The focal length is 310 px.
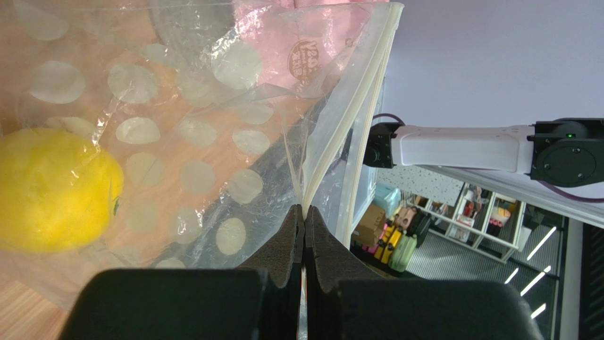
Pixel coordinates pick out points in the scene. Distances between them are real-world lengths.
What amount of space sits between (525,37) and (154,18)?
657 millimetres

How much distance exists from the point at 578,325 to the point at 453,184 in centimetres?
284.3

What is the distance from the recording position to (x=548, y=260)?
4071mm

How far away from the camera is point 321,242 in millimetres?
97

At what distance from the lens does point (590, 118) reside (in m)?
0.41

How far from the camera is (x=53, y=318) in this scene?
0.27 m

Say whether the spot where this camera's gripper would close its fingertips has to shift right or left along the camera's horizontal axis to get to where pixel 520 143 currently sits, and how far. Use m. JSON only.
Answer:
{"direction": "right", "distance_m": 0.288}

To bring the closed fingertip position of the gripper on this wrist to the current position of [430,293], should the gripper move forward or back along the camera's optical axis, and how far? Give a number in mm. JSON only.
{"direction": "back", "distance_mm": 117}

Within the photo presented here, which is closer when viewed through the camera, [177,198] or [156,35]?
[156,35]

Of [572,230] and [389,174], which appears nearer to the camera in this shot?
[389,174]

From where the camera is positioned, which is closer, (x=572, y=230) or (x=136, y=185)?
(x=136, y=185)

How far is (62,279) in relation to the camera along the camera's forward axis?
0.27 meters

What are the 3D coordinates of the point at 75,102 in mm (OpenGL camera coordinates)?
(-178, 55, -234)

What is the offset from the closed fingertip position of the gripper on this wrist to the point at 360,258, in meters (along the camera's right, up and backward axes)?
(0.767, -1.183, -4.162)

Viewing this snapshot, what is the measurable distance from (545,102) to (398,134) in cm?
38.5

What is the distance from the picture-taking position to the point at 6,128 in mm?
201

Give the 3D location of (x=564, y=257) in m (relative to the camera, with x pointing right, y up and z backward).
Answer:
(3.402, -1.108, -3.998)

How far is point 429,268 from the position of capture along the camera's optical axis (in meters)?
4.26

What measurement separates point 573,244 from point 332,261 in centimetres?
536.2

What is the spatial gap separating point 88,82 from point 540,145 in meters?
0.50

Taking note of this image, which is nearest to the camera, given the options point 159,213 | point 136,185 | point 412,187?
point 136,185

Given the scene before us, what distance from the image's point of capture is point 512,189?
2.545 feet

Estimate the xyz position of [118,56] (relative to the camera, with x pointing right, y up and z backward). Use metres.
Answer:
(-0.153, 0.094, -0.247)

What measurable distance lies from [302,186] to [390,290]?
10.6 centimetres

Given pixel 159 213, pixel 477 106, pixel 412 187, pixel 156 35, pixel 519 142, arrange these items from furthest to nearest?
pixel 412 187, pixel 477 106, pixel 519 142, pixel 159 213, pixel 156 35

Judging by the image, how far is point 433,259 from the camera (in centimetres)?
431.4

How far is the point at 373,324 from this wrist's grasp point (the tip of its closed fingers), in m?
0.12
